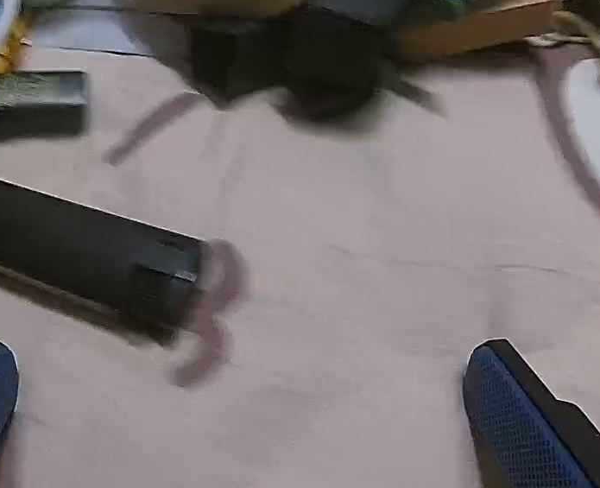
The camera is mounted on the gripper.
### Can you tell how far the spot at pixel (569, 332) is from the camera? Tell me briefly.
Looks like 12.1 centimetres.

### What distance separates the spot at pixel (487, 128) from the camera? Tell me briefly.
Looks like 15.2 centimetres.

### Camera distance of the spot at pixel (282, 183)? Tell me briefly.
Looks like 13.7 centimetres.

